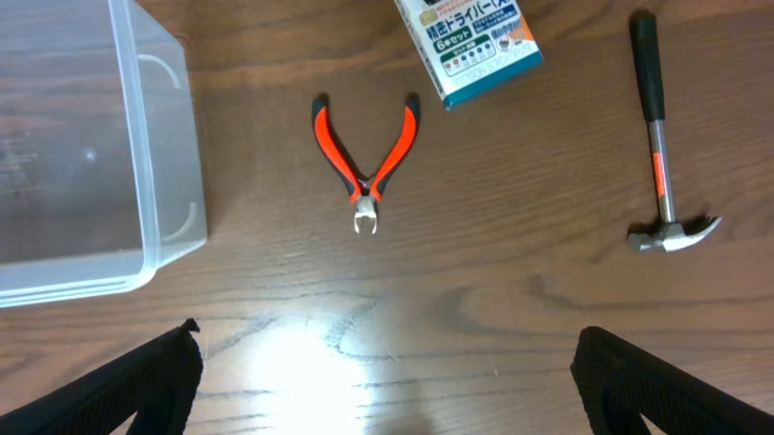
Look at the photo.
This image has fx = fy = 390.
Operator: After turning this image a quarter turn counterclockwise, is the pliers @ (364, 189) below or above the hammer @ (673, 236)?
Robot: below
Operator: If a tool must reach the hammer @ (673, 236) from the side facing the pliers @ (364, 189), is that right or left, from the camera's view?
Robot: left
